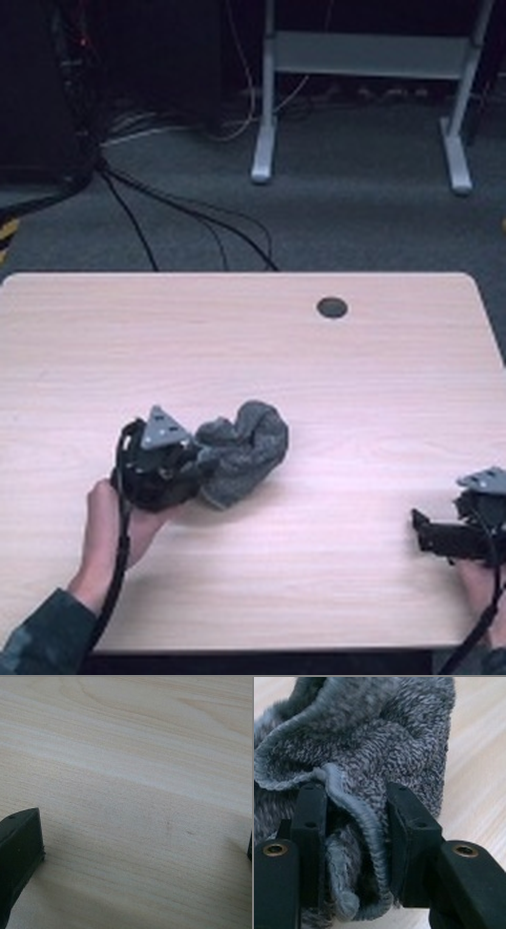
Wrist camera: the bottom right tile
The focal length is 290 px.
Check whether the distance from the camera to the cloth at column 366, row 716 is below 6 cm. Answer yes or no.
no
From the spot at column 344, row 761, how far is the cloth at column 366, row 716?
Close to 1.9 cm.
is the camera less than 7.8 cm away from the spot at column 359, row 735
Answer yes or no.
no
Quick one: the spot at column 344, row 761 or the spot at column 484, row 878, which is farther out from the camera?
My answer is the spot at column 344, row 761.
What is the distance between the camera and the spot at column 296, row 731?
10.3 cm.
Say the depth of the spot at column 400, row 854.
That's 8.5 cm.
Tell me the distance from the camera to the spot at column 445, row 792.
Maybe 20.5 cm.
Please tell me the depth of the spot at column 479, row 748 as seen from the camera.
Somewhere near 23.3 cm.
